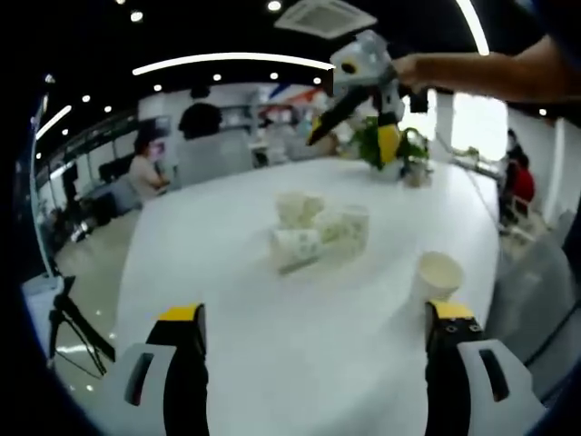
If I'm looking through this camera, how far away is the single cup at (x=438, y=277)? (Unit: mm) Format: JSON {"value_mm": 207}
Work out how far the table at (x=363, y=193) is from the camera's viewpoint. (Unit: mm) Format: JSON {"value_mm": 714}
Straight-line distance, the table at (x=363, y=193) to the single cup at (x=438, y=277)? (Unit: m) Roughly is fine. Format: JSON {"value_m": 0.54}
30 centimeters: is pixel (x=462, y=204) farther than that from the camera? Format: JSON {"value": true}
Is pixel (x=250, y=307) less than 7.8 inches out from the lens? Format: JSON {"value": false}
